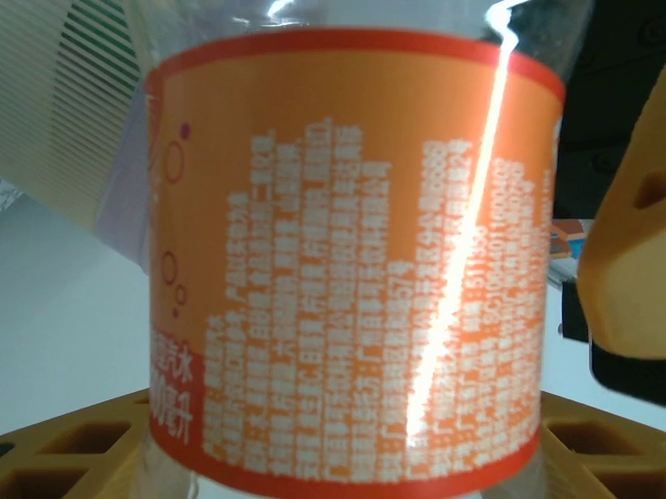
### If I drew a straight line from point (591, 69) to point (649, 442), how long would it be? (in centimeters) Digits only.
10

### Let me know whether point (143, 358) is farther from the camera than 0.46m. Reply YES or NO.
YES.

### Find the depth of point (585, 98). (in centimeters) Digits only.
12

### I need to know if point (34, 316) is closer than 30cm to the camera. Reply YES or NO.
NO.

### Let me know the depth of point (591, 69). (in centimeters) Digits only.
11

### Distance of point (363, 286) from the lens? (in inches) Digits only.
2

